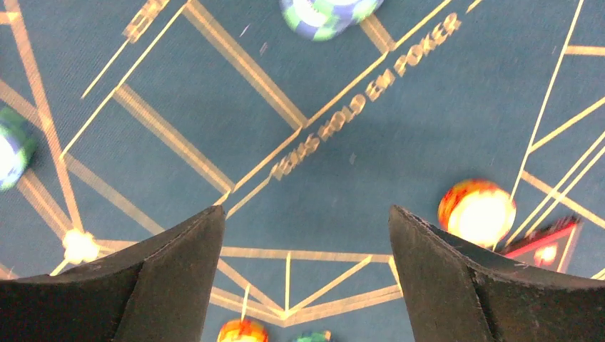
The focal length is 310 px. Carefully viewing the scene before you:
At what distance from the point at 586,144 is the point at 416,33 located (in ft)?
0.414

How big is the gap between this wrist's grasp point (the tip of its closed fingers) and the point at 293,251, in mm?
77

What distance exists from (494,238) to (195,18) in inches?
8.52

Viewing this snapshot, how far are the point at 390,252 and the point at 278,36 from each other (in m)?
0.158

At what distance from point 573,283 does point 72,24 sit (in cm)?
22.9

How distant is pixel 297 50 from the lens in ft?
0.547

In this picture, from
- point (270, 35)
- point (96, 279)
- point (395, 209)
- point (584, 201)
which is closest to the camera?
point (96, 279)

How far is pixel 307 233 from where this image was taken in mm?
214

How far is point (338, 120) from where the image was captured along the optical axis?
0.182 m

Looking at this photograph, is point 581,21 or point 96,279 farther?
point 581,21

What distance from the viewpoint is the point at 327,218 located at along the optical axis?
0.208 meters

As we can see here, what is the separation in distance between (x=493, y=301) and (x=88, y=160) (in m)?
0.223

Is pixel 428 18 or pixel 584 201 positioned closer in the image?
pixel 428 18

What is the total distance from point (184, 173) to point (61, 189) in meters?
0.085

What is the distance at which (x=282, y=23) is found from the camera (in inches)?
6.35

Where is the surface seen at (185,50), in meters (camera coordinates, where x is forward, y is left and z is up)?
(0.168, 0.067, 0.068)

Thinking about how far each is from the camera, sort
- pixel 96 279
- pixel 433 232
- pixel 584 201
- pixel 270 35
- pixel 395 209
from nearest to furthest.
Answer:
1. pixel 96 279
2. pixel 433 232
3. pixel 395 209
4. pixel 270 35
5. pixel 584 201

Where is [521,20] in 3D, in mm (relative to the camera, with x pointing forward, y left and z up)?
(159, -111, 81)

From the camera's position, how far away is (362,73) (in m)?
0.171

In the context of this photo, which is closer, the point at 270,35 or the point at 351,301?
the point at 270,35

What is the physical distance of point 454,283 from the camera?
0.078 m

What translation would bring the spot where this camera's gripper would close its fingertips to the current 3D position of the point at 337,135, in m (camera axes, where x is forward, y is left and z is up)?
(0.037, -0.019, 0.050)

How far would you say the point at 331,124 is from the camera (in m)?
0.183

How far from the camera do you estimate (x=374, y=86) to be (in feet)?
0.570

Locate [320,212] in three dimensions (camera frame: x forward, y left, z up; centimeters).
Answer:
(20.7, -0.8, -2.5)

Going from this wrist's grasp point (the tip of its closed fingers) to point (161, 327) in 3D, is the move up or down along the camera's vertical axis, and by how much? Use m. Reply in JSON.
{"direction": "down", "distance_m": 0.018}

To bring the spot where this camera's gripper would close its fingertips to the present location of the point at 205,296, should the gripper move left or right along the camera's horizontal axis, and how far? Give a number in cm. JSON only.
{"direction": "left", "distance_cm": 3.9}
